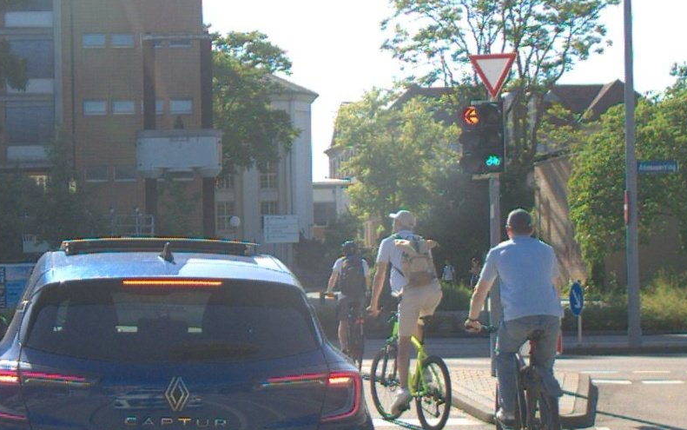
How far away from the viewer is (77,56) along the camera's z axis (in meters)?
78.5

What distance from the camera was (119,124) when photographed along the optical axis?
78.8 m

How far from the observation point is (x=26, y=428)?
5215 mm

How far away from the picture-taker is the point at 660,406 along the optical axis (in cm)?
1512

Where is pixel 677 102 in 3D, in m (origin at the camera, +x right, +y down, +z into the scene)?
(10.43, -3.37, 45.97)

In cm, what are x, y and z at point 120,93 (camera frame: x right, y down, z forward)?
(-1261, -661, 7887)

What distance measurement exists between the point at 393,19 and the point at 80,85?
18983 millimetres

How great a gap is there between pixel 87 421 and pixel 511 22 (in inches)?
2664

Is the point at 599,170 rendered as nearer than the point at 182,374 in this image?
No

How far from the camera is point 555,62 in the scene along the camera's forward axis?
6828 centimetres

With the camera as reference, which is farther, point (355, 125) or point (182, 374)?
point (355, 125)

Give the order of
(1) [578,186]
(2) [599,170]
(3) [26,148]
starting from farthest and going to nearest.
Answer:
(3) [26,148] > (1) [578,186] > (2) [599,170]

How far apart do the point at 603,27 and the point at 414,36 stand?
32.2ft

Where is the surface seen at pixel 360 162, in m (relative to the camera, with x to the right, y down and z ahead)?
(0.89, -2.76, 79.12)

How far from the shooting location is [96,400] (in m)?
5.21

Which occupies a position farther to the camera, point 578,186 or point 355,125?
point 355,125

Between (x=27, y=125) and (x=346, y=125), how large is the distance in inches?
714

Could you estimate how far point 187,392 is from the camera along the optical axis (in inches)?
202

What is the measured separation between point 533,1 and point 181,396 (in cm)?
6889

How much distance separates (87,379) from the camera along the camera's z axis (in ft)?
17.3

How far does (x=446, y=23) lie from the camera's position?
74277 millimetres

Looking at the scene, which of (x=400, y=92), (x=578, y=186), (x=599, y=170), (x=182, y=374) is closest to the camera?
(x=182, y=374)

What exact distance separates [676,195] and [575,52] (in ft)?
76.3
